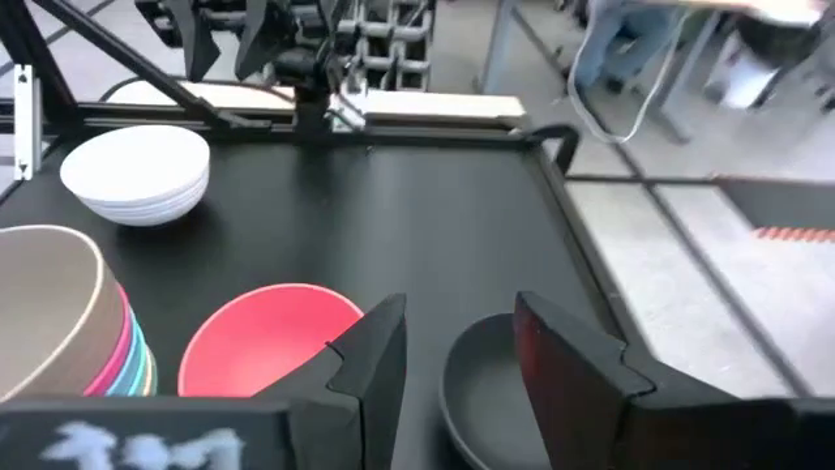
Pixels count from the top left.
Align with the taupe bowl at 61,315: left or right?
left
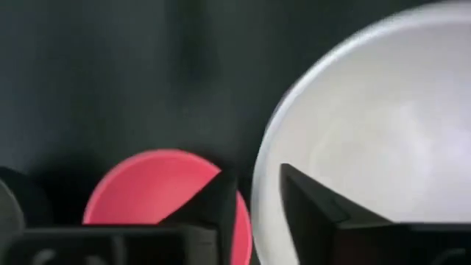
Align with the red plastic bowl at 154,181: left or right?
left
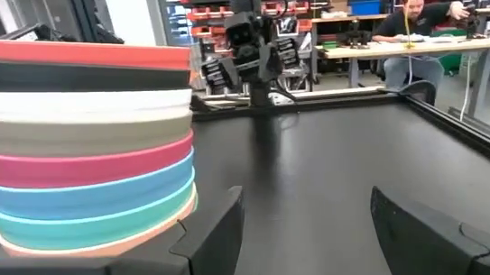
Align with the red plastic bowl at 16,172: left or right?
left
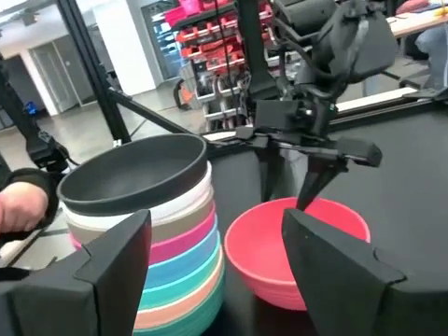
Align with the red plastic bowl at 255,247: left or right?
right
